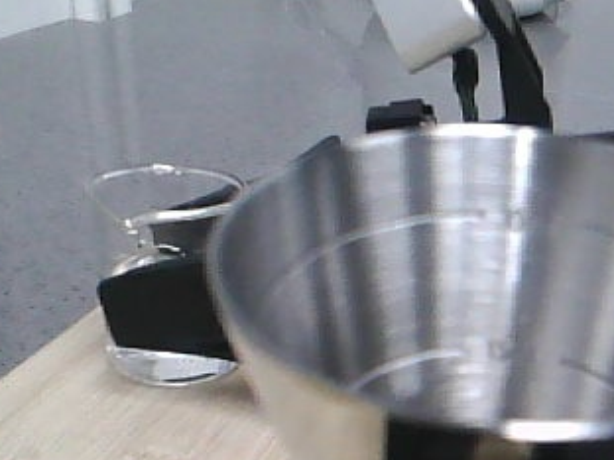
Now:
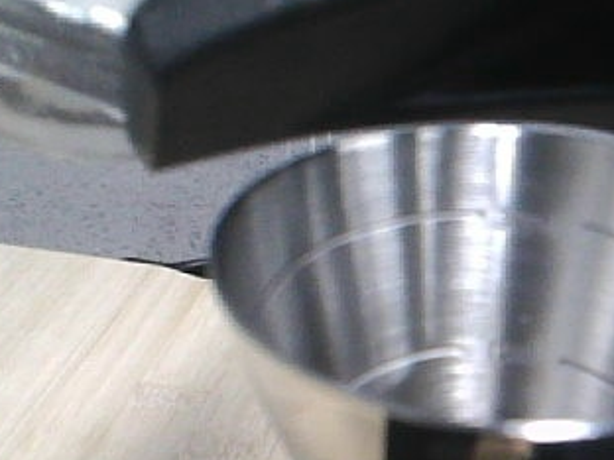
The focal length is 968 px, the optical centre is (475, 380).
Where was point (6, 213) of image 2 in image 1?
hidden
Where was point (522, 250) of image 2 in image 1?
moved
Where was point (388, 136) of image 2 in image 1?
moved
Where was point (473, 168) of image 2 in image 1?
moved
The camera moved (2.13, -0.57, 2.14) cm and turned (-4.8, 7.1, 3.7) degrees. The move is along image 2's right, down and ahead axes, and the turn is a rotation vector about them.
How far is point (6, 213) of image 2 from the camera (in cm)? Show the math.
Match in image 1: hidden, so can't triangulate
Estimated depth ≈ 39.1 cm
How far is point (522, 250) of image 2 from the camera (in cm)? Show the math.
Match in image 1: it moved, so can't triangulate
Estimated depth ≈ 11.6 cm
